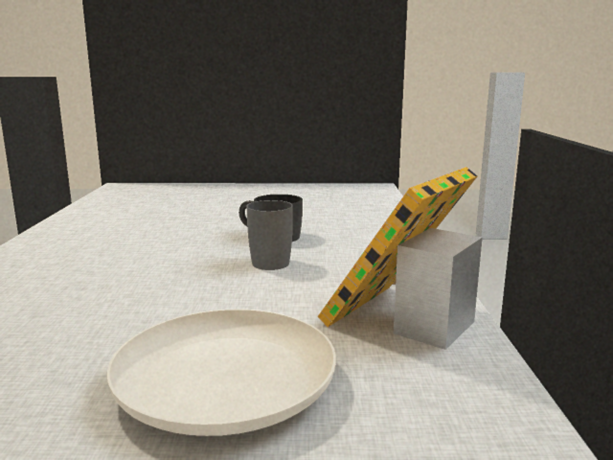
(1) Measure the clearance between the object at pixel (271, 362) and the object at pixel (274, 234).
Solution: 16.6 centimeters
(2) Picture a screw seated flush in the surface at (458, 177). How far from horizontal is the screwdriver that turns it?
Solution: 56 deg
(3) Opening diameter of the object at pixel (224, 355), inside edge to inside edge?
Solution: 17.4 centimeters
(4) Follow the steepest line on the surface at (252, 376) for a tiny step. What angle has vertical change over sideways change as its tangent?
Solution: 0 deg
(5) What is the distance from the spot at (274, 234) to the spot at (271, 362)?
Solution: 23.4 centimeters
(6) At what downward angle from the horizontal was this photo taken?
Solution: 16 deg
